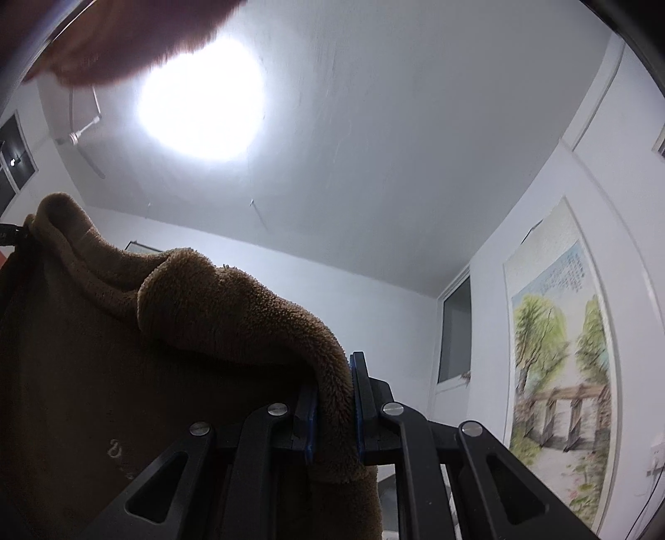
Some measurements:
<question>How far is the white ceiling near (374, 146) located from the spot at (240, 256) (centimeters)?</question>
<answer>194.0 centimeters</answer>
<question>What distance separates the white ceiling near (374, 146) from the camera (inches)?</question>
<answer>66.4 inches</answer>
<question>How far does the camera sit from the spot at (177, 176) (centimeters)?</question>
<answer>222.3 centimeters</answer>
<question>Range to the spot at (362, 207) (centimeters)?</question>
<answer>220.5 centimeters</answer>
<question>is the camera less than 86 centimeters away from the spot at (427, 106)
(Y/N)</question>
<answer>N</answer>
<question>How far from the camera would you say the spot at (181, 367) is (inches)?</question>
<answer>3.7 inches</answer>
